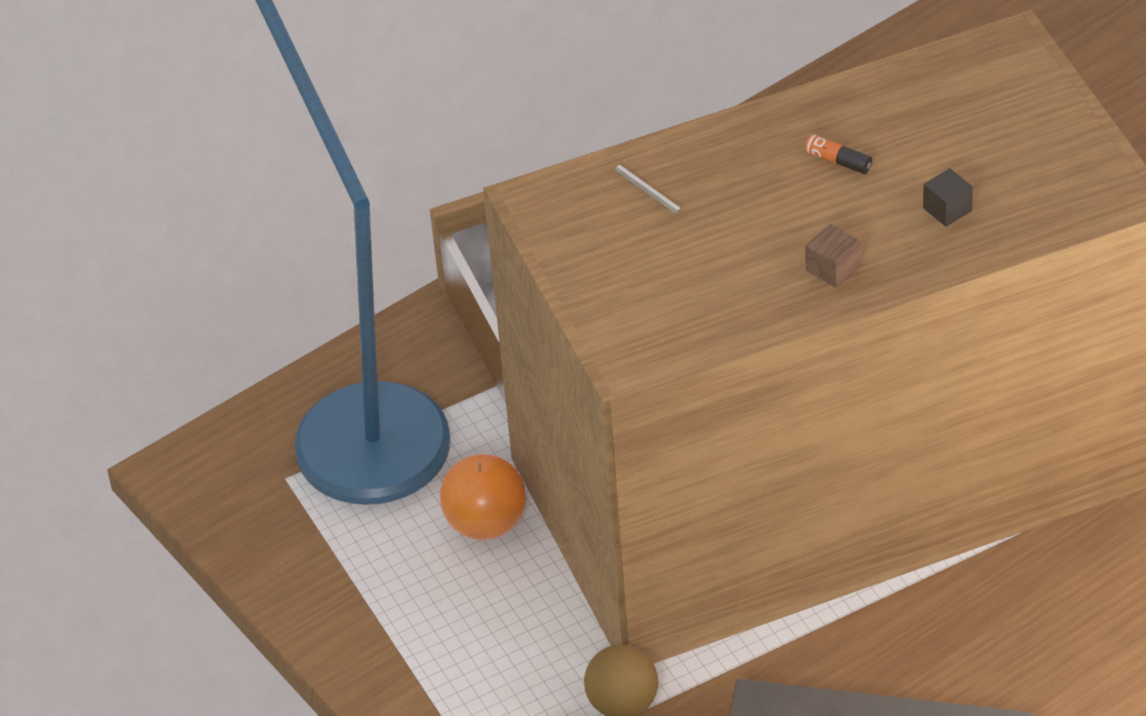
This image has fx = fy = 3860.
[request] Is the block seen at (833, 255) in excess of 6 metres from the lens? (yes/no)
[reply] no
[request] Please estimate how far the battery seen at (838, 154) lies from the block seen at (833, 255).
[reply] 0.12 metres
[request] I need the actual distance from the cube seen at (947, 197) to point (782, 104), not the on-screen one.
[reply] ~0.18 metres
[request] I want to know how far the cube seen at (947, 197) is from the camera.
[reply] Looks like 2.82 metres.
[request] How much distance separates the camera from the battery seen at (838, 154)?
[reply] About 2.88 metres.
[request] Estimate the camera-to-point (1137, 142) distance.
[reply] Somewhere near 3.32 metres.
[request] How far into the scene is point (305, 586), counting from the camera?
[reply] Somewhere near 3.04 metres.
